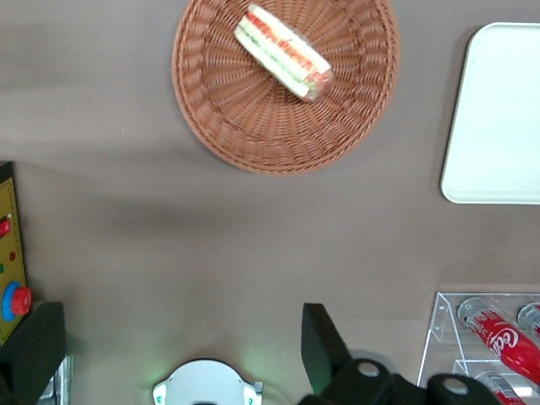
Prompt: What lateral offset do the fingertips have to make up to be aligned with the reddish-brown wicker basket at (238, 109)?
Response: right: 4.6 centimeters

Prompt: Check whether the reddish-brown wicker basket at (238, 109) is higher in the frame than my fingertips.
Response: yes

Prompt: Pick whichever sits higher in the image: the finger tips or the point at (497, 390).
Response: the finger tips

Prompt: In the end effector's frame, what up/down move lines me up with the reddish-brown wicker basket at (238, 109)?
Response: up: 8.2 centimeters

